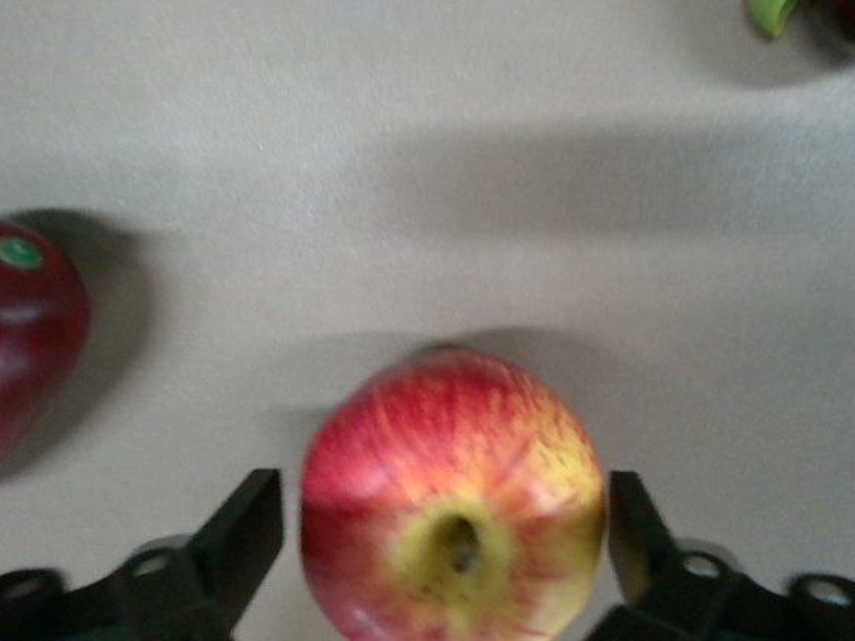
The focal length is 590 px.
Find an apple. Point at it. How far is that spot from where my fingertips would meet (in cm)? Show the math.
Where the fingertips would meet: pixel (444, 506), depth ≈ 16.4 cm
Apple: pixel (454, 509), depth ≈ 12.0 cm
Forward = object depth − fingertip depth = 12.0 − 16.4 = -4.4 cm
Right of the fingertips ≈ 0.5 cm
Down from the fingertips ≈ -1.6 cm
Straight-line distance = √(forward² + right² + down²) = √((-4.4)² + 0.5² + (-1.6)²) = 4.7 cm
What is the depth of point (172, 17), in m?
0.162
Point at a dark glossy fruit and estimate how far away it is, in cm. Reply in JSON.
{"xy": [42, 312], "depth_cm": 14.2}
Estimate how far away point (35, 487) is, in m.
0.191
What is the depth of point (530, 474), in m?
0.122
